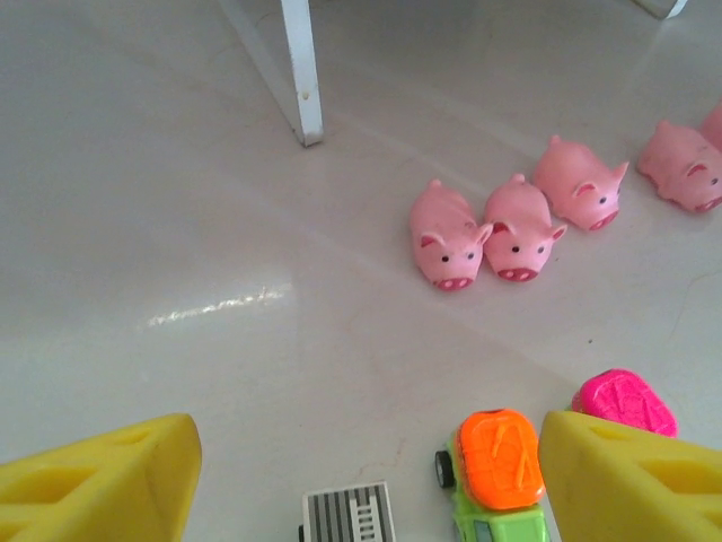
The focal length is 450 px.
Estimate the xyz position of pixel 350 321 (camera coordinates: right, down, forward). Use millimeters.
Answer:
(-5, 23, 197)

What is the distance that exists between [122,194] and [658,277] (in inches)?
10.70

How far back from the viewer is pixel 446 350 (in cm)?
19.1

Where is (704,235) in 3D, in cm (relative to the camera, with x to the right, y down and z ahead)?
(17.5, -1.8, 22.4)

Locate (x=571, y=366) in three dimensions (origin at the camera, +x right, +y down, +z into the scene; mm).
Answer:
(90, 41, 189)

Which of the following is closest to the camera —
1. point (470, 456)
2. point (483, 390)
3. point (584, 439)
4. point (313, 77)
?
point (584, 439)

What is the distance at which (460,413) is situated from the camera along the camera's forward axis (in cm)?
17.8

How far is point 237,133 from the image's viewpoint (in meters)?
0.254

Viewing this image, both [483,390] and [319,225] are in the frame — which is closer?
[483,390]

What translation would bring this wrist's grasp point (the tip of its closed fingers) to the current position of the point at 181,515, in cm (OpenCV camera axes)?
(-3.7, 1.3, -0.7)

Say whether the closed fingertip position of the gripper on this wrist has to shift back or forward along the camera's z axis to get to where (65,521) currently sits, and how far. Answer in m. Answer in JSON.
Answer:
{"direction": "back", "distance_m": 0.038}

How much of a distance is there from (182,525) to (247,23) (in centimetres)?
31.7

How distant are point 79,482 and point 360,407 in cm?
11.8

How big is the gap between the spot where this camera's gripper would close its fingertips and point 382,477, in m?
0.084

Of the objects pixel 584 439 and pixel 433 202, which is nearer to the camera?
pixel 584 439

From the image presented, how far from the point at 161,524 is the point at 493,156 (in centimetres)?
23.0

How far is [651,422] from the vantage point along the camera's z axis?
0.472 feet

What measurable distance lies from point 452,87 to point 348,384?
19.7 cm

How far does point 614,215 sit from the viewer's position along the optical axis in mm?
215

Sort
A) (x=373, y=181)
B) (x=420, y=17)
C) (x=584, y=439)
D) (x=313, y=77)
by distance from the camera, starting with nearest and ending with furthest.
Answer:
(x=584, y=439) < (x=313, y=77) < (x=373, y=181) < (x=420, y=17)

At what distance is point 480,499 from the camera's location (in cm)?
13.5

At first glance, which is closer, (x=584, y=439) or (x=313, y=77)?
(x=584, y=439)

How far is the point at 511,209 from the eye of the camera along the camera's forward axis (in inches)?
7.83

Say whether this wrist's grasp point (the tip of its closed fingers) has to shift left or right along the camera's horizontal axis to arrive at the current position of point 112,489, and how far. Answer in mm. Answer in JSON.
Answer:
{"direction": "left", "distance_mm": 38}

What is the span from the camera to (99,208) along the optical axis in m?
0.226

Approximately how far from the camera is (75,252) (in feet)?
0.697

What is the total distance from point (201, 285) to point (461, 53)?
0.742 feet
